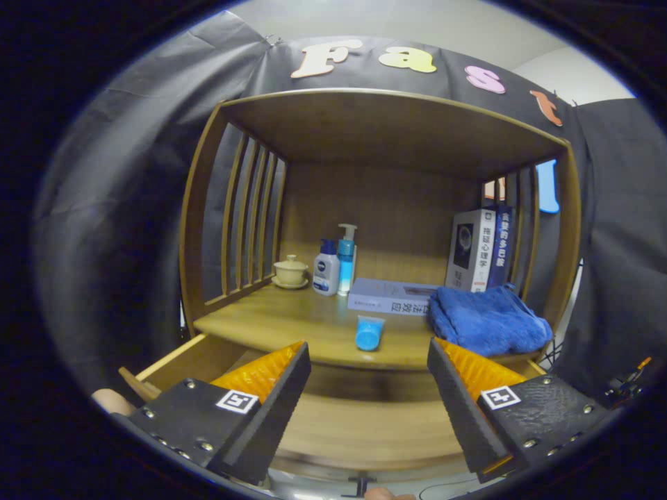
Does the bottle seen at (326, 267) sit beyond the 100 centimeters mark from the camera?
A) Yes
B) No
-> B
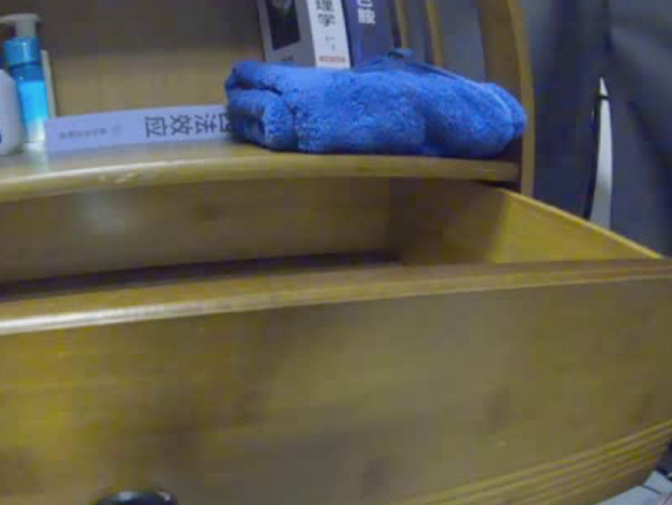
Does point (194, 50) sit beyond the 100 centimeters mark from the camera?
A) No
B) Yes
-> A
